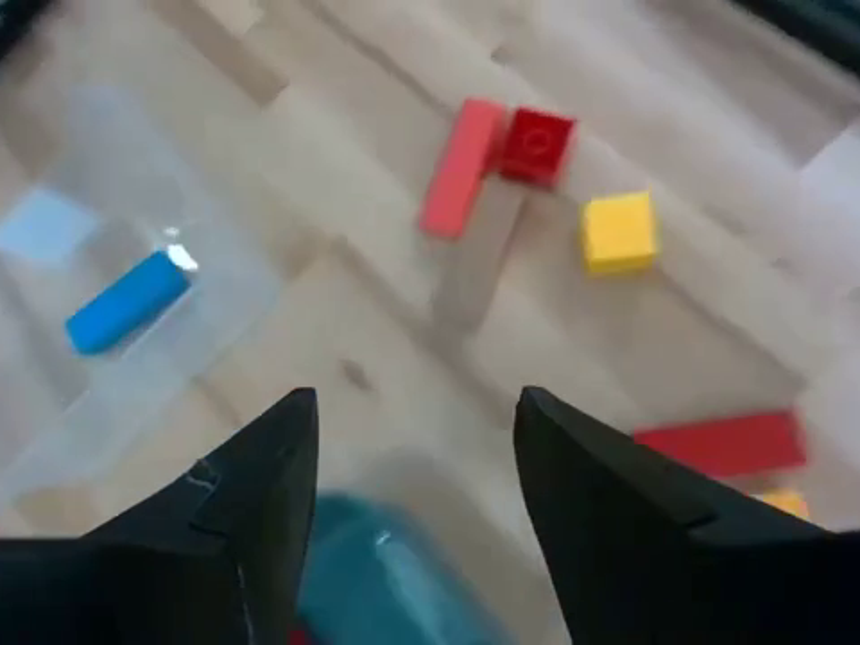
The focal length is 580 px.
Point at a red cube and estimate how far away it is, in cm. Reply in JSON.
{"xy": [536, 144], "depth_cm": 29.7}
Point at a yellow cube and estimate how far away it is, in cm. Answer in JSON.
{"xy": [619, 230], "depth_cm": 26.7}
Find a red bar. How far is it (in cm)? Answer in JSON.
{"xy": [461, 165], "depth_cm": 30.9}
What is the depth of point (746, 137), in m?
0.287
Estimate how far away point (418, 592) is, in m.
0.287
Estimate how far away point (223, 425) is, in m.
0.335
